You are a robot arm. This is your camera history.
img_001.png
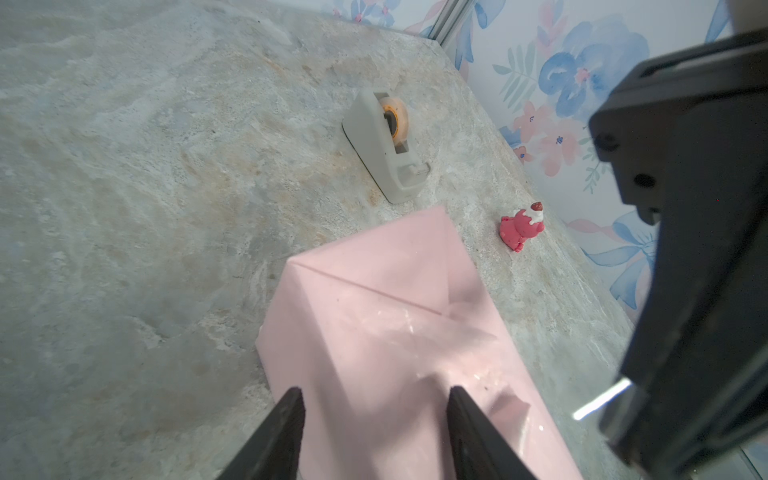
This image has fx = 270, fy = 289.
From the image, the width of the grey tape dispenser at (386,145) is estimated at 5.9 centimeters.
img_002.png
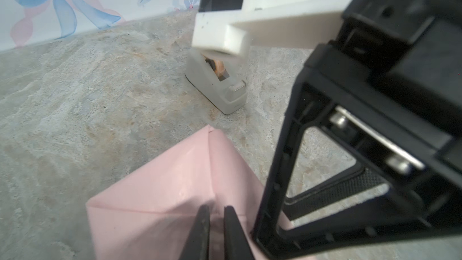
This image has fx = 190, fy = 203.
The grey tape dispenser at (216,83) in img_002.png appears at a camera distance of 30.0 centimeters.
